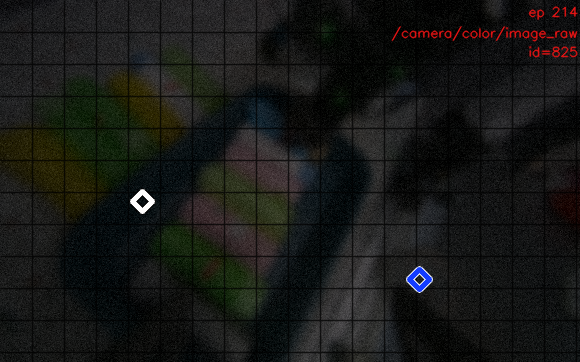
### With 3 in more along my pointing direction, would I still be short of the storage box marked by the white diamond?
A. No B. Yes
B

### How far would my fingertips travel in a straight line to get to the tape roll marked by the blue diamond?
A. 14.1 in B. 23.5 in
A

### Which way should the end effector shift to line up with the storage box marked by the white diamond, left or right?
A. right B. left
B

